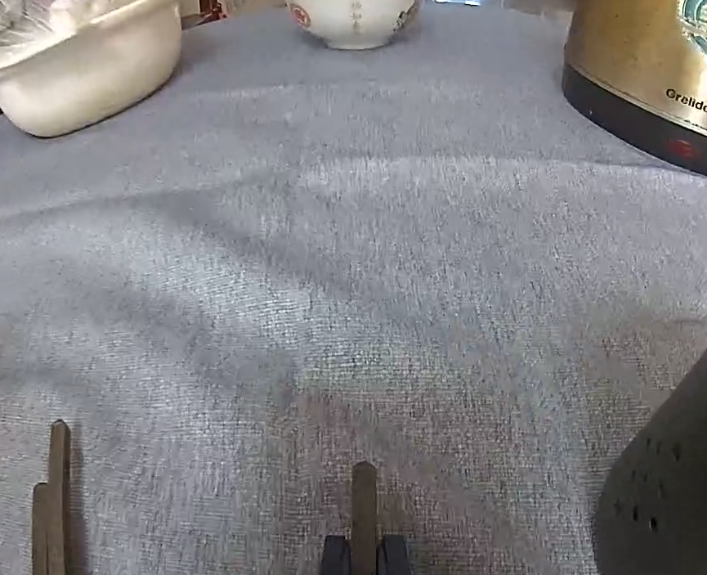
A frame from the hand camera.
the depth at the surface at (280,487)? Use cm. 13.0
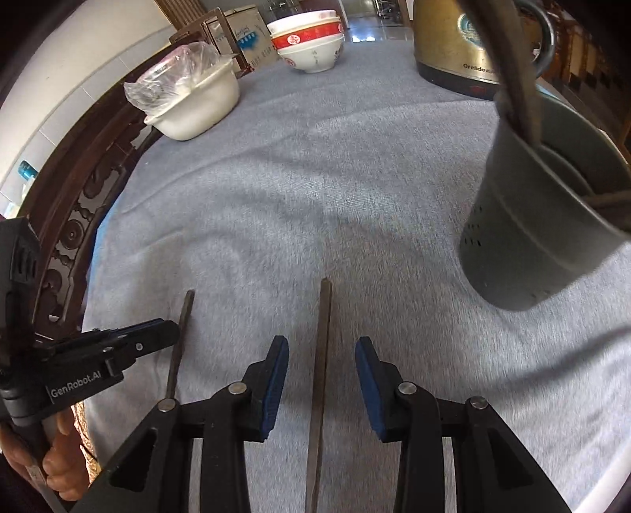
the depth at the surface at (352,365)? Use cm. 13.1
